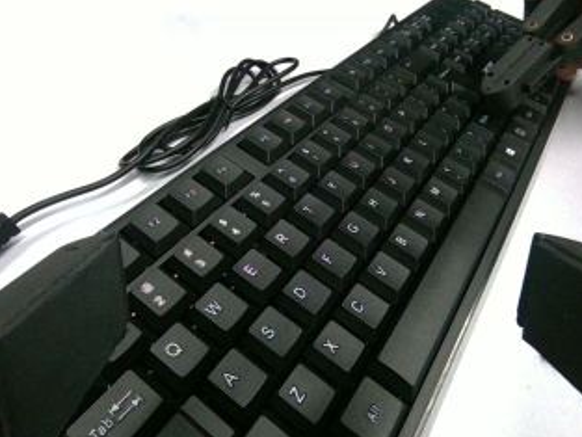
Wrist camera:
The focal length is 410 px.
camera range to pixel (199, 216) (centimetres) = 16
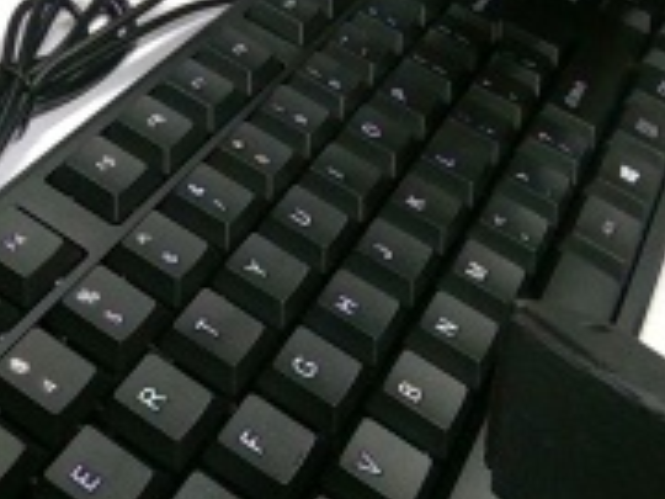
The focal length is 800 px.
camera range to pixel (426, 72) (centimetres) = 23
